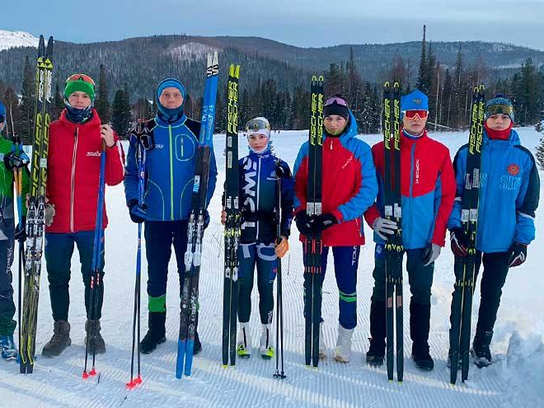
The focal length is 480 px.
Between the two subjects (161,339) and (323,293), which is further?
(323,293)

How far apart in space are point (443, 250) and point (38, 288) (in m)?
6.05

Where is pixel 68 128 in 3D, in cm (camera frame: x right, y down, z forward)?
(-154, -57, 353)

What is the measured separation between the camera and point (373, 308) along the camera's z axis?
3810 mm

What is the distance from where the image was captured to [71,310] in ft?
15.3

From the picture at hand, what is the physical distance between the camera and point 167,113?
3629mm

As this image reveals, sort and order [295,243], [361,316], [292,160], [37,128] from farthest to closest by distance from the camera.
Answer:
[292,160] → [295,243] → [361,316] → [37,128]

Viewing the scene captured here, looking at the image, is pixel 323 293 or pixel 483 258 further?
pixel 323 293

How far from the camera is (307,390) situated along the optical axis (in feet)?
11.0

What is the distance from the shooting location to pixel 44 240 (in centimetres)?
355

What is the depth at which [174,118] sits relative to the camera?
3646 mm

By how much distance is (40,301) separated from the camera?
487cm

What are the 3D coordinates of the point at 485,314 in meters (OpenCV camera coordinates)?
(1.64, 0.85, 3.82)

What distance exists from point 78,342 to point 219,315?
139 cm

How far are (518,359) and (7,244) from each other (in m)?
3.91

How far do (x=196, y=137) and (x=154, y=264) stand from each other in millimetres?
1054

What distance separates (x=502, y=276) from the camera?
12.3 feet

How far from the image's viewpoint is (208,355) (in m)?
3.86

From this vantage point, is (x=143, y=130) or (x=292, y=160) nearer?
(x=143, y=130)

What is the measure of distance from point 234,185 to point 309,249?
74 cm

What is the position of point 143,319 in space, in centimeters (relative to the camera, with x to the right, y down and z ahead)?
(-125, 112, 458)

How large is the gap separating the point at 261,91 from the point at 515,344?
2878 inches

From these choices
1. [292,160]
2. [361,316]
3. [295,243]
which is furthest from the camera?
[292,160]
